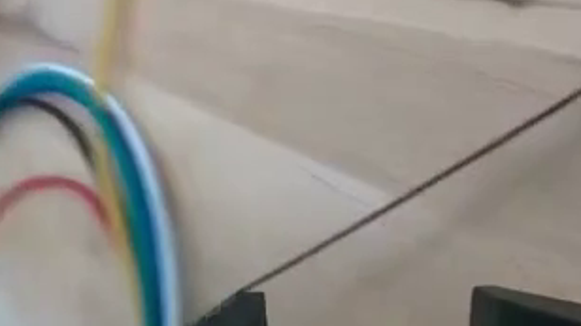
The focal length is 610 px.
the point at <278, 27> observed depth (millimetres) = 215
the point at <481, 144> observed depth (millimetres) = 147
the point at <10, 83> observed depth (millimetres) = 399
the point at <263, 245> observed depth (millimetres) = 194
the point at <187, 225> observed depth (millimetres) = 226
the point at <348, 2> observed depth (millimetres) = 193
